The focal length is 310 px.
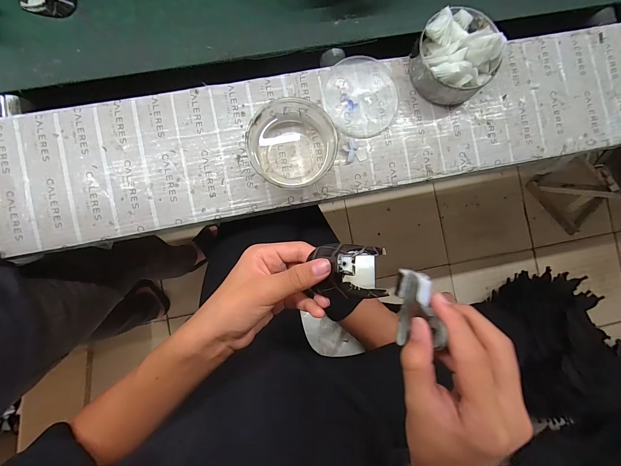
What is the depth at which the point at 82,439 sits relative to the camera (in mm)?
288

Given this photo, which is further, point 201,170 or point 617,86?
point 617,86

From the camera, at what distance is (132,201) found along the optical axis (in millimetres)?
440

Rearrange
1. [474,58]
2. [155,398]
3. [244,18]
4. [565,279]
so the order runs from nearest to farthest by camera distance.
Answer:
[155,398] < [474,58] < [244,18] < [565,279]

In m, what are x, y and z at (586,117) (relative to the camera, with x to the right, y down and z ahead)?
(0.450, -0.188, 0.501)

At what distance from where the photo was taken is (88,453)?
0.281 metres

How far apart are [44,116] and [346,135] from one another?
1.434 feet

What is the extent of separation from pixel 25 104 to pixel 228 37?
0.324 meters

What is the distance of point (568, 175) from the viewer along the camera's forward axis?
4.215ft

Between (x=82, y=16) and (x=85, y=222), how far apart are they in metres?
0.318

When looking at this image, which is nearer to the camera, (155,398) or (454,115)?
(155,398)

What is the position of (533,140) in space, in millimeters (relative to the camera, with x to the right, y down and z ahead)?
(357, -148, 492)

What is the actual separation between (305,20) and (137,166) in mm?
346

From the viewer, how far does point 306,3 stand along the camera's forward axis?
0.492 meters

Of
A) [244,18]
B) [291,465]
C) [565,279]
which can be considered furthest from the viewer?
[565,279]

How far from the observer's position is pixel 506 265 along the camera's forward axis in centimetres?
139.2

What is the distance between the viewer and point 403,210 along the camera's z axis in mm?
1343

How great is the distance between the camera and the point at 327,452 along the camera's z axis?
0.839ft

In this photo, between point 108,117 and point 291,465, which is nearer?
point 291,465

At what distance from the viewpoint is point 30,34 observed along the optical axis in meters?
0.462

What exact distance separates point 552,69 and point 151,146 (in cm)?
64.2

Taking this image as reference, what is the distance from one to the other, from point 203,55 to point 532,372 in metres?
1.494

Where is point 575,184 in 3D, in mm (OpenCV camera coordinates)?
(1103, -201, 1280)
